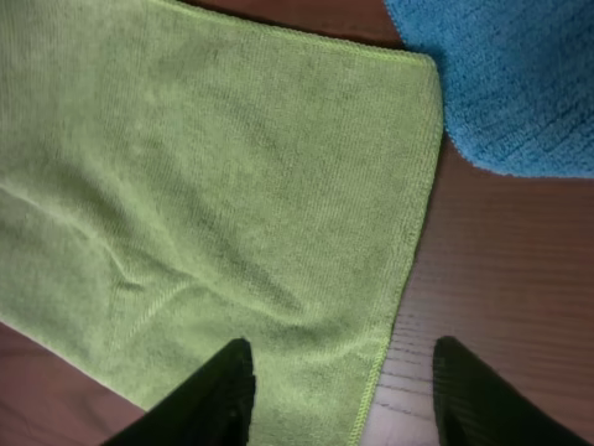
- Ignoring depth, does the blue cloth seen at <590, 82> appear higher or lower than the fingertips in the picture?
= higher
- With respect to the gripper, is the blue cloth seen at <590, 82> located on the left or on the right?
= right
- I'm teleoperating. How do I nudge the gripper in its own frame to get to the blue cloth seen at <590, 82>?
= 9.0 cm right; 5.7 cm up; 7.9 cm forward
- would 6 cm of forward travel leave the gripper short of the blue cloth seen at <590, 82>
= yes
